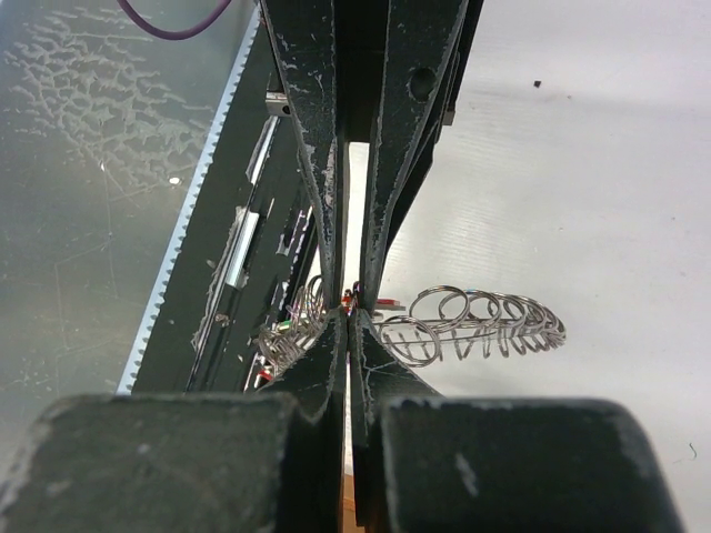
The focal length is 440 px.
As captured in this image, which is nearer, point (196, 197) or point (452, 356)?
point (452, 356)

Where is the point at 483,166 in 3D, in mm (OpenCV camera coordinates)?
(108, -86, 365)

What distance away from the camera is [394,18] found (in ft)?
0.375

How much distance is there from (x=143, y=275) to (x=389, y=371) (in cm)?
37.4

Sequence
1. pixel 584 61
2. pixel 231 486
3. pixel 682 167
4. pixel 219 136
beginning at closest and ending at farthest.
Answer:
1. pixel 231 486
2. pixel 682 167
3. pixel 584 61
4. pixel 219 136

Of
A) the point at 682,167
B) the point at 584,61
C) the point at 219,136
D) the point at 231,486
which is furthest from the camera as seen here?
the point at 219,136

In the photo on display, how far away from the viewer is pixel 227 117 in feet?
1.383

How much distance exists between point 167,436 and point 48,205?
1.682ft

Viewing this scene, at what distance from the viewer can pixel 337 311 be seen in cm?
13.9

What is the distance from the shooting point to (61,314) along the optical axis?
0.411 m

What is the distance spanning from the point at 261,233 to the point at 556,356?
263 mm

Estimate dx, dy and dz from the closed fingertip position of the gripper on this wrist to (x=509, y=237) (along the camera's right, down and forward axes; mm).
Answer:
(126, -42, 200)

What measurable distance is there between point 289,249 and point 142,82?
0.826 ft

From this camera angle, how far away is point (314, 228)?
0.384 m

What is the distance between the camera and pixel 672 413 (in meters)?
0.303

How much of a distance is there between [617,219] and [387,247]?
267 mm

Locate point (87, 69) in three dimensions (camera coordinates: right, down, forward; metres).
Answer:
(-0.293, -0.217, 0.469)

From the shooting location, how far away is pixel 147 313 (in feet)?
1.296

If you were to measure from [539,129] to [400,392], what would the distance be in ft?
1.143

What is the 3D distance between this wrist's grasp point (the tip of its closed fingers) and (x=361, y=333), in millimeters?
35

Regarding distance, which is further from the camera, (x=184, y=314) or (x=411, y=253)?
(x=184, y=314)

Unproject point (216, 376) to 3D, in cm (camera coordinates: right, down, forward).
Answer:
(-11.9, 9.4, 37.1)

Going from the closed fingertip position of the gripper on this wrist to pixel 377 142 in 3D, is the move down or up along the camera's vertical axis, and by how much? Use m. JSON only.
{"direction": "up", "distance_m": 0.055}

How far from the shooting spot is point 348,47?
0.136 metres

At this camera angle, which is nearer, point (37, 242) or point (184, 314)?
point (184, 314)

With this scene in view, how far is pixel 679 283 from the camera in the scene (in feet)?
1.045

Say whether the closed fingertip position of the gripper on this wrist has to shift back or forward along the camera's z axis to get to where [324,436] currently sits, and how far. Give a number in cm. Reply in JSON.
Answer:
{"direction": "back", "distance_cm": 10.3}
